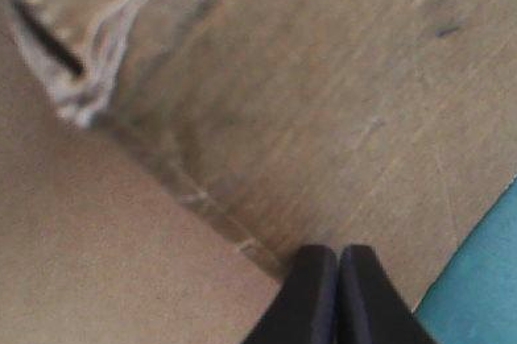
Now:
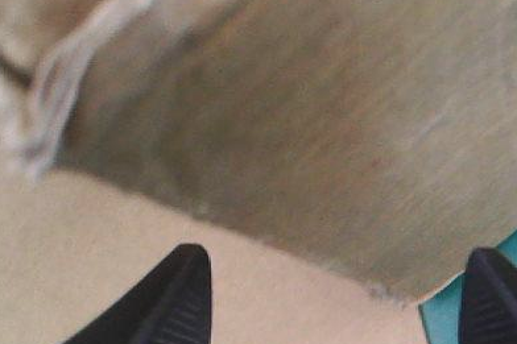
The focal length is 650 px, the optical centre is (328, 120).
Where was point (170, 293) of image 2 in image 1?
on the gripper
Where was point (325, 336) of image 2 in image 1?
out of view
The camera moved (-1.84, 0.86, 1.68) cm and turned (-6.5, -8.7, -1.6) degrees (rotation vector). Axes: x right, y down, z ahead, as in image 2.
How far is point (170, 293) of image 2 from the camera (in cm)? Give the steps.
Match in image 1: it moves with the camera, so can't triangulate
Depth ≈ 9.7 cm
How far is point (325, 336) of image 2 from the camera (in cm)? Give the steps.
Match in image 1: out of view, so can't triangulate
Depth ≈ 22.8 cm
